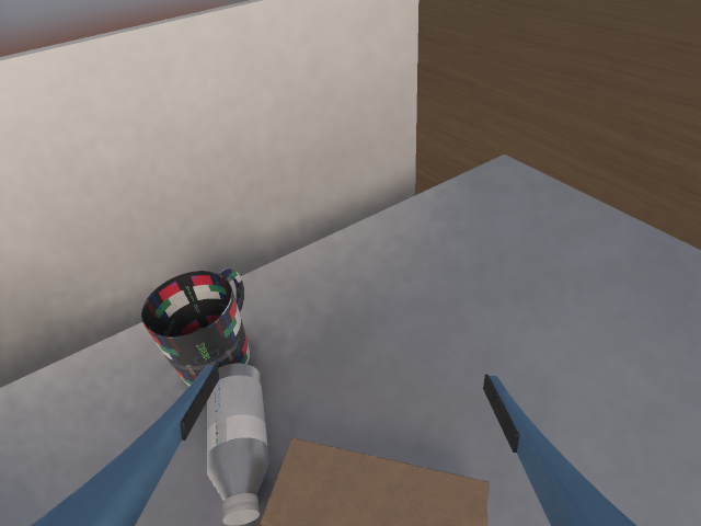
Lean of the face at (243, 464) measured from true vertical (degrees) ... 54 deg
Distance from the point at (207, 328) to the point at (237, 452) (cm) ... 11.9 centimetres
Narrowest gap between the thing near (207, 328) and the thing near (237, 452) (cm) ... 1.1 centimetres
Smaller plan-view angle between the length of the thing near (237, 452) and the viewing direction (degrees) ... 9 deg
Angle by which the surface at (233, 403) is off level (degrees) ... 10 deg
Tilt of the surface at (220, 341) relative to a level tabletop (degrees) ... 88 deg
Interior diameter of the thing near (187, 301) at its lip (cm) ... 9.1 centimetres
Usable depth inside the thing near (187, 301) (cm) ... 9.9 centimetres
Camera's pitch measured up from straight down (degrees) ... 48 deg
